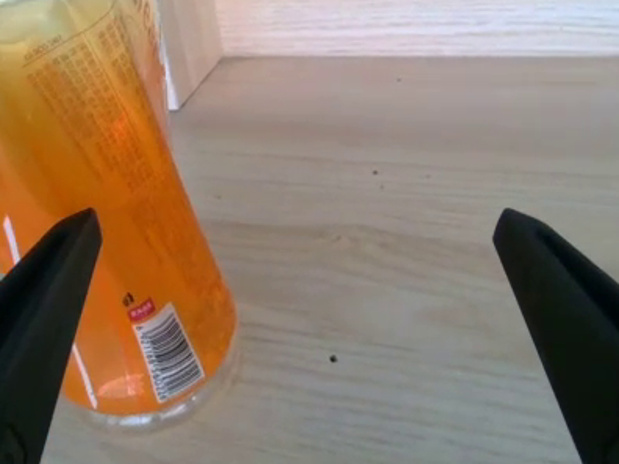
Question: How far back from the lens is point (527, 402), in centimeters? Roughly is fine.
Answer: 18 centimeters

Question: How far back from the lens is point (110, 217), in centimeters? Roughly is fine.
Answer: 12 centimeters

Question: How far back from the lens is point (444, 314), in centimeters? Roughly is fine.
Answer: 21 centimeters

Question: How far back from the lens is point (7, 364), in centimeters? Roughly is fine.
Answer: 7 centimeters

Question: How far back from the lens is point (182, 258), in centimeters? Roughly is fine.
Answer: 15 centimeters

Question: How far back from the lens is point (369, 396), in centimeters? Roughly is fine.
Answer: 18 centimeters

